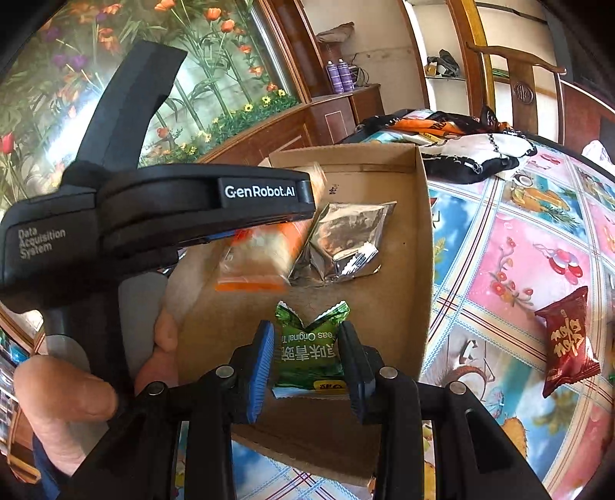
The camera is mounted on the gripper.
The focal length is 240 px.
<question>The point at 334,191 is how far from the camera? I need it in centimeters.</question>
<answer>25.9</answer>
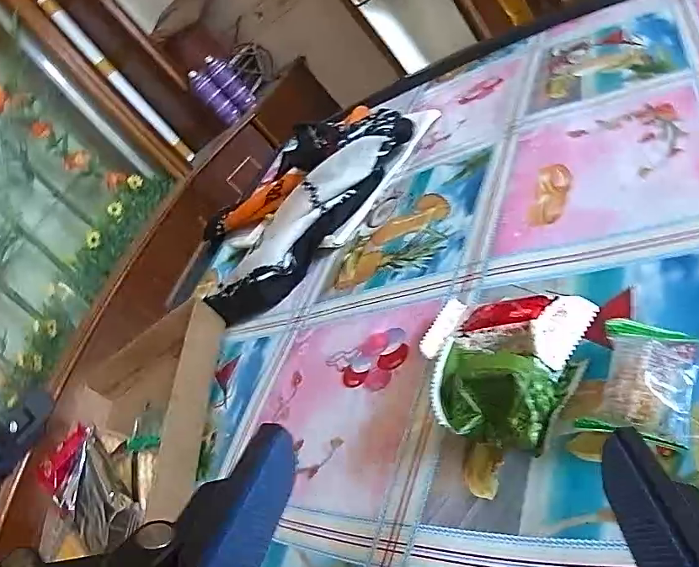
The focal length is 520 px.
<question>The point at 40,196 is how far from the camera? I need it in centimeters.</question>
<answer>121.2</answer>
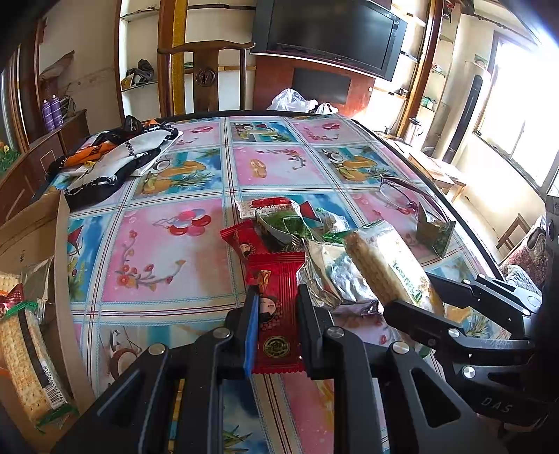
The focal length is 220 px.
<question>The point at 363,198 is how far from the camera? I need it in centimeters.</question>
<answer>28.6</answer>
